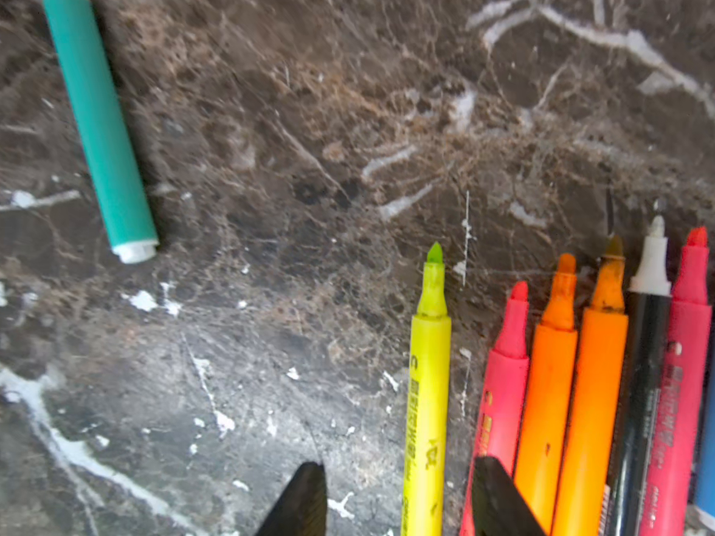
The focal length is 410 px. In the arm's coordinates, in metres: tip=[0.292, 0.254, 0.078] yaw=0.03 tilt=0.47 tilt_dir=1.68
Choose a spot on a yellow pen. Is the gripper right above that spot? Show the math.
Yellow pen: pixel (425, 425)
Going straight down, the gripper lands at: (406, 396)
Offset right in the picture ≈ 0.008 m
Offset up in the picture ≈ -0.009 m
Picture right, in the arm's axes = (cos(yaw), sin(yaw)) = (cos(0.03), sin(0.03)) = (1.000, 0.030)
Picture up, in the arm's axes = (-sin(yaw), cos(yaw)) = (-0.030, 1.000)
Move = offset right * picture right + offset up * picture up = 0.008 * (1.000, 0.030) + (-0.009) * (-0.030, 1.000) = (0.008, -0.009) m
Goal = tip + move = (0.292, 0.254) + (0.008, -0.009) = (0.300, 0.245) m
Length of the move = sqrt(0.008^2 + (-0.009)^2) = 0.012 m
Lined up (within 0.02 m)? 0.012 < 0.02, so yes
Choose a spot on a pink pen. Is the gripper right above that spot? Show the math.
Pink pen: pixel (678, 411)
Going straight down, the gripper lands at: (406, 396)
Offset right in the picture ≈ 0.098 m
Offset up in the picture ≈ -0.003 m
Picture right, in the arm's axes = (cos(yaw), sin(yaw)) = (cos(0.03), sin(0.03)) = (1.000, 0.030)
Picture up, in the arm's axes = (-sin(yaw), cos(yaw)) = (-0.030, 1.000)
Move = offset right * picture right + offset up * picture up = 0.098 * (1.000, 0.030) + (-0.003) * (-0.030, 1.000) = (0.098, 0.000) m
Goal = tip + move = (0.292, 0.254) + (0.098, 0.000) = (0.390, 0.254) m
Length of the move = sqrt(0.098^2 + 0.000^2) = 0.098 m
Lined up (within 0.02 m)? 0.098 >= 0.02, so no
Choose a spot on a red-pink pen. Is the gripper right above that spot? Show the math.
Red-pink pen: pixel (501, 394)
Going straight down, the gripper lands at: (406, 396)
Offset right in the picture ≈ 0.035 m
Offset up in the picture ≈ 0.002 m
Picture right, in the arm's axes = (cos(yaw), sin(yaw)) = (cos(0.03), sin(0.03)) = (1.000, 0.030)
Picture up, in the arm's axes = (-sin(yaw), cos(yaw)) = (-0.030, 1.000)
Move = offset right * picture right + offset up * picture up = 0.035 * (1.000, 0.030) + 0.002 * (-0.030, 1.000) = (0.035, 0.003) m
Goal = tip + move = (0.292, 0.254) + (0.035, 0.003) = (0.327, 0.257) m
Length of the move = sqrt(0.035^2 + 0.003^2) = 0.035 m
Lined up (within 0.02 m)? 0.035 >= 0.02, so no
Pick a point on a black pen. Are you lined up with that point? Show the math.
Black pen: pixel (638, 425)
Going straight down, the gripper lands at: (406, 396)
Offset right in the picture ≈ 0.085 m
Offset up in the picture ≈ -0.008 m
Picture right, in the arm's axes = (cos(yaw), sin(yaw)) = (cos(0.03), sin(0.03)) = (1.000, 0.030)
Picture up, in the arm's axes = (-sin(yaw), cos(yaw)) = (-0.030, 1.000)
Move = offset right * picture right + offset up * picture up = 0.085 * (1.000, 0.030) + (-0.008) * (-0.030, 1.000) = (0.085, -0.005) m
Goal = tip + move = (0.292, 0.254) + (0.085, -0.005) = (0.377, 0.249) m
Length of the move = sqrt(0.085^2 + (-0.005)^2) = 0.085 m
Lined up (within 0.02 m)? 0.085 >= 0.02, so no
